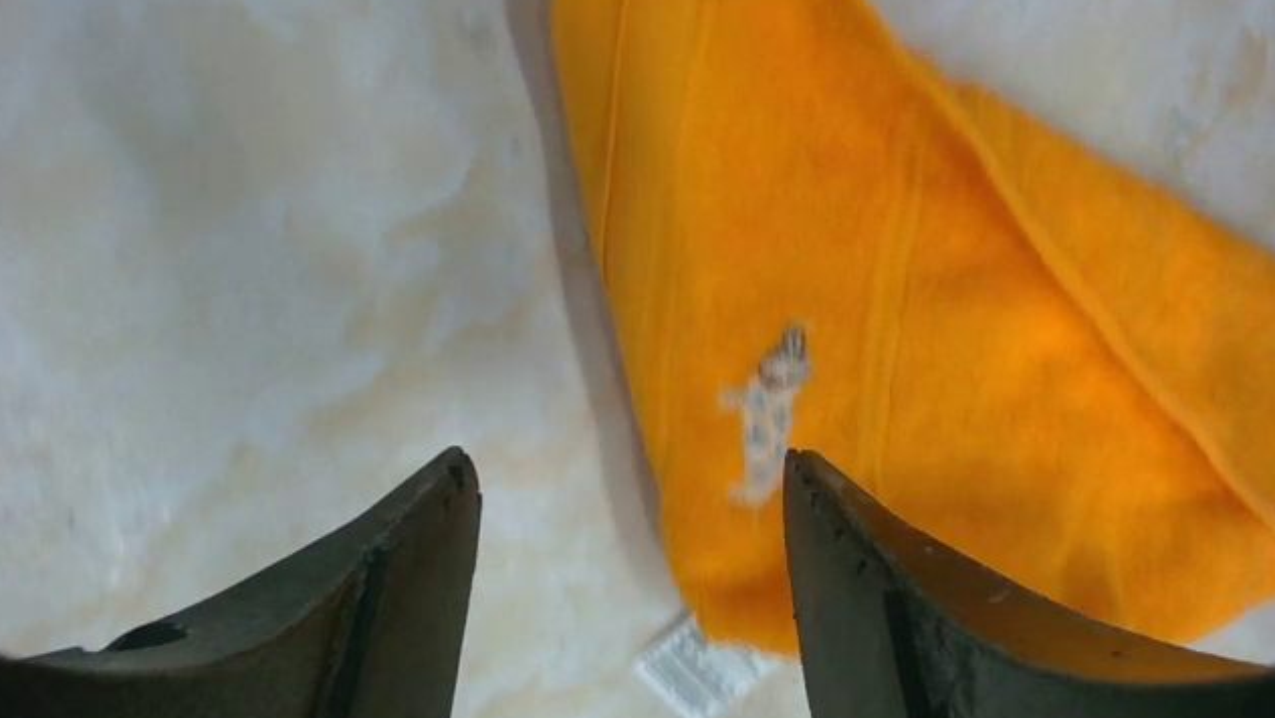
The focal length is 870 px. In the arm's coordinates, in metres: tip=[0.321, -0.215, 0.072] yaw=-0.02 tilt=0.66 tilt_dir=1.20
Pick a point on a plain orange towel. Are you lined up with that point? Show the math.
Plain orange towel: at (1098, 392)
Going straight down, the gripper lands at: (566, 384)
Error right in the picture ≈ 0.152 m
Error up in the picture ≈ -0.014 m
Picture right, in the arm's axes = (cos(yaw), sin(yaw)) = (cos(-0.02), sin(-0.02)) = (1.000, -0.020)
Picture up, in the arm's axes = (-sin(yaw), cos(yaw)) = (0.020, 1.000)
Move = error right · picture right + error up · picture up = 0.152 · (1.000, -0.020) + (-0.014) · (0.020, 1.000) = (0.152, -0.017) m
Goal = tip + move = (0.321, -0.215) + (0.152, -0.017) = (0.473, -0.232) m
Length of the move = √(0.152² + (-0.017)²) = 0.153 m
Lined up (within 0.02 m)? 0.153 ≥ 0.02, so no
